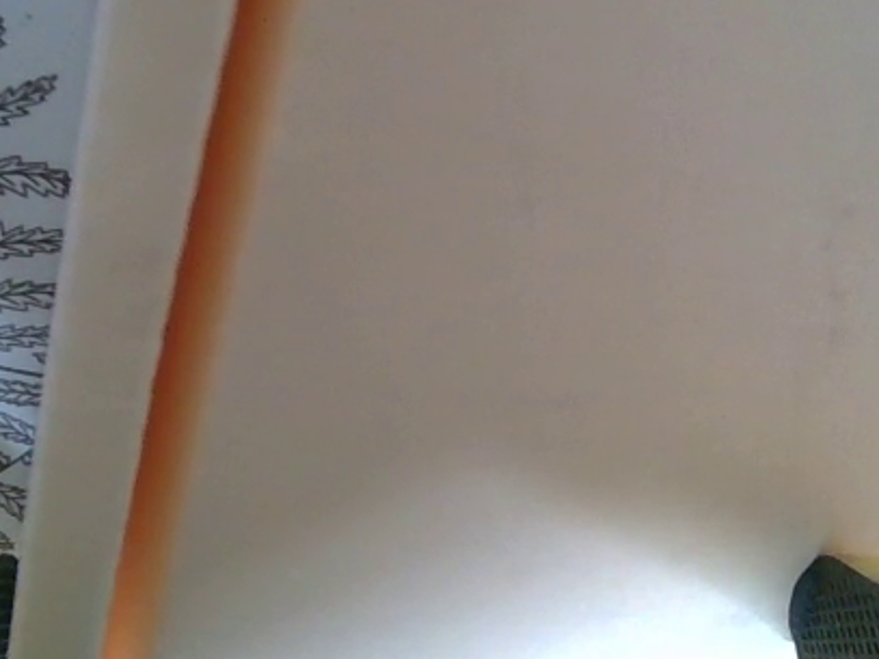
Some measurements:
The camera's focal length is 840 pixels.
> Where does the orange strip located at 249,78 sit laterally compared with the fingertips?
It comes to 1.5 cm to the left.
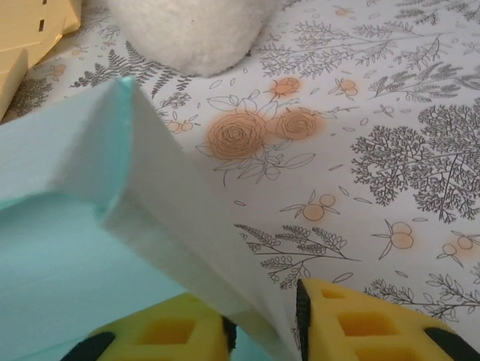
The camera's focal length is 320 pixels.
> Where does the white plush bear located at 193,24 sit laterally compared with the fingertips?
It comes to 4.5 cm to the left.
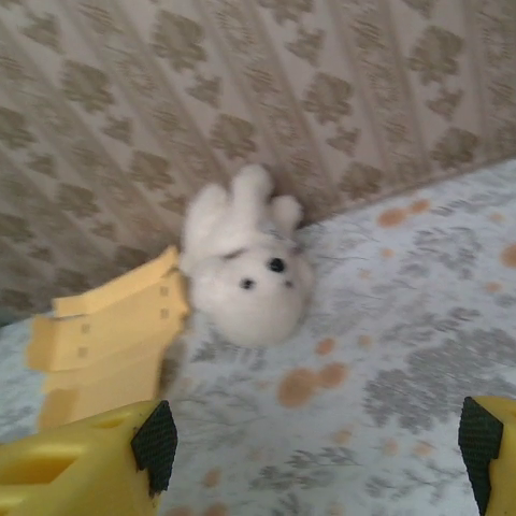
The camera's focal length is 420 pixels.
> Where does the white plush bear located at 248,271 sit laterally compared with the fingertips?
It comes to 6.9 cm to the left.
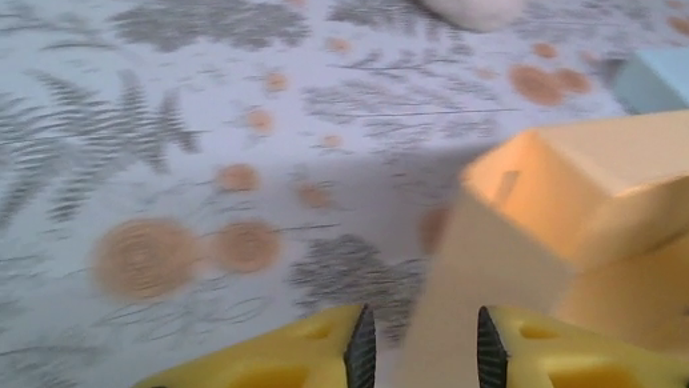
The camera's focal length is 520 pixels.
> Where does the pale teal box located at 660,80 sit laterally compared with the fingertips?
It comes to 18.1 cm to the right.
